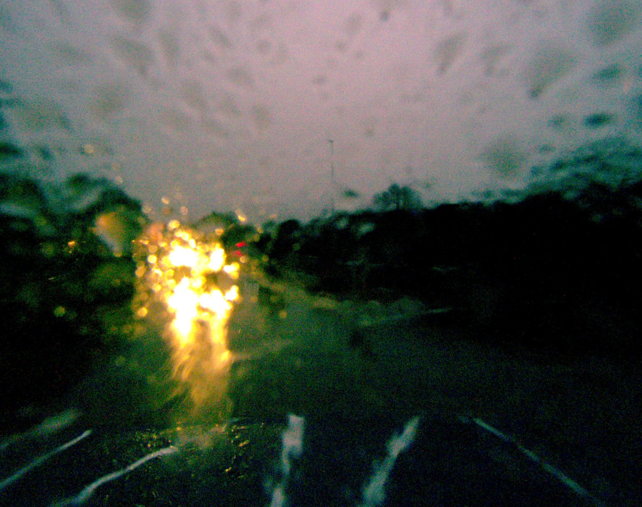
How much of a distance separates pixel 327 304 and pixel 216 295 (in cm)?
680

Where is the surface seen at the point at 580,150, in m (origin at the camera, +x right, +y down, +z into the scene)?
(25.89, -10.51, 37.20)

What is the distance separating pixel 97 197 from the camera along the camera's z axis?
28.1 meters

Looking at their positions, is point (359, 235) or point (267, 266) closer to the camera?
point (267, 266)

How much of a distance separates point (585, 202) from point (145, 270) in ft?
67.1

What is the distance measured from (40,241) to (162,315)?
39.0 feet

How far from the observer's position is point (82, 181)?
28.6 meters

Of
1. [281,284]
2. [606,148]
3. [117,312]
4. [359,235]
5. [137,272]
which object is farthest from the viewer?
[606,148]

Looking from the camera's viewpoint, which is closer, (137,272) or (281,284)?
(281,284)

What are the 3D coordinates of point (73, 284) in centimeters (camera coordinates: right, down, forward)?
(-648, 80, 871)

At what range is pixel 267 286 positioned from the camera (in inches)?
476

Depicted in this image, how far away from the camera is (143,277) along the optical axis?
15.6 metres

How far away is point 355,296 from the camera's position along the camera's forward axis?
360 inches

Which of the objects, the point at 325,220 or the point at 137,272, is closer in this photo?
the point at 137,272

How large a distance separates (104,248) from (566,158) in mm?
42144

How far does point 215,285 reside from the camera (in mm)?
13497

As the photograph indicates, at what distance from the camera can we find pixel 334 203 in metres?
23.4

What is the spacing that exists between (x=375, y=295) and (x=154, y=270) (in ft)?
46.3

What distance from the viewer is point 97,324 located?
5.63 metres

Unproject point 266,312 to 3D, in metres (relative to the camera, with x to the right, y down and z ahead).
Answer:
(-2.36, 2.41, 14.43)

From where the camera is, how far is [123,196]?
29220 millimetres

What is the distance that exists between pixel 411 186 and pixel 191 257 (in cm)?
6976

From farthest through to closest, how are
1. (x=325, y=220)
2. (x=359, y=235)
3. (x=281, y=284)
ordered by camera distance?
(x=325, y=220), (x=359, y=235), (x=281, y=284)
